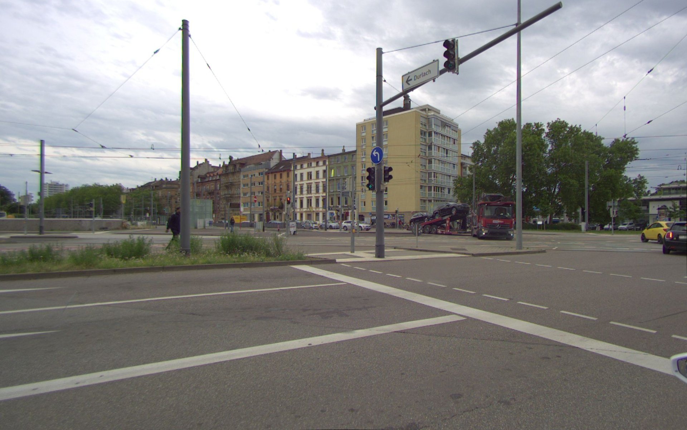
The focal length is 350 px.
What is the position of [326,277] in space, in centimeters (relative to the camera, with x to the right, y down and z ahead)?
(-46, 134, 826)

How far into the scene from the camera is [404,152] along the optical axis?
7114 centimetres

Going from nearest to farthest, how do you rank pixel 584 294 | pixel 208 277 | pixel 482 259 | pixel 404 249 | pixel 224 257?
pixel 584 294, pixel 208 277, pixel 224 257, pixel 482 259, pixel 404 249

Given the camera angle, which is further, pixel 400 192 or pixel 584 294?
pixel 400 192

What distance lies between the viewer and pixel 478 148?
233 feet

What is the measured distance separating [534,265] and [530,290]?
4.36 metres

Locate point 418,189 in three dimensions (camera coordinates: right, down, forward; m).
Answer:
(14.71, -5.46, 71.48)

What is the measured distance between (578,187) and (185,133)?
72.4 m

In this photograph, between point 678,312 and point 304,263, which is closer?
point 678,312

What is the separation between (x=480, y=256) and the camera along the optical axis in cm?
1315

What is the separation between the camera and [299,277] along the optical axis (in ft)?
26.5

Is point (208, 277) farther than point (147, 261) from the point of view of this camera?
No

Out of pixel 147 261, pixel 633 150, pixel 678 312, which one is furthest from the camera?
pixel 633 150

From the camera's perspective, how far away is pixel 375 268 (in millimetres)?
9705

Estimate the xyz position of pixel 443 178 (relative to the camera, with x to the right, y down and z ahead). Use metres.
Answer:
(21.19, -8.14, 76.37)

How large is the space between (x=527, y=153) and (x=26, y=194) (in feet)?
212

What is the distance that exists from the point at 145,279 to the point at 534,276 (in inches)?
355

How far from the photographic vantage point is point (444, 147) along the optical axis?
78568mm

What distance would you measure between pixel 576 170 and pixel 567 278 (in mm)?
68316

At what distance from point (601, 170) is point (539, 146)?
11877 millimetres

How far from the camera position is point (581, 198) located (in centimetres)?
6437

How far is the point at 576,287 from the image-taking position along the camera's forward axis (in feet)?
24.9

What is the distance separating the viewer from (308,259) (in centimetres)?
1067
